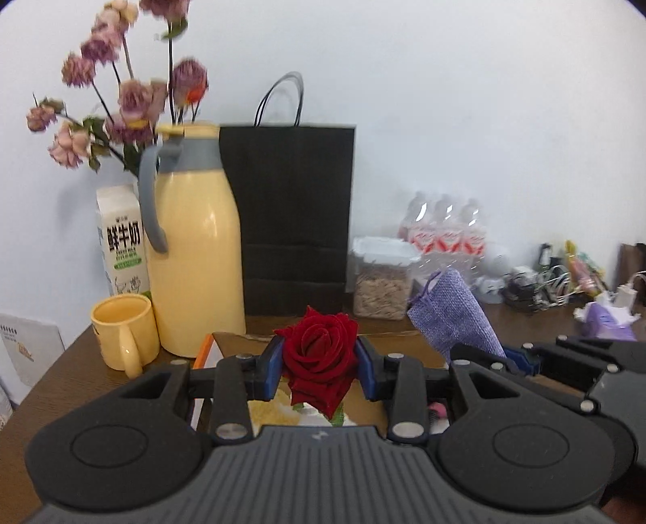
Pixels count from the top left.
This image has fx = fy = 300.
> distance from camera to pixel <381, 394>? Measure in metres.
approx. 0.099 metres
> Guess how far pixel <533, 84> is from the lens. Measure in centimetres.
approx. 51.9 centimetres
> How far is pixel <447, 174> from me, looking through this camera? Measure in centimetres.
approx. 59.2 centimetres
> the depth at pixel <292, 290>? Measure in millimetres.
approx. 528 millimetres
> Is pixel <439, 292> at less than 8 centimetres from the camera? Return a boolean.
false
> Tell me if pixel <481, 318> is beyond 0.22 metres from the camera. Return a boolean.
false
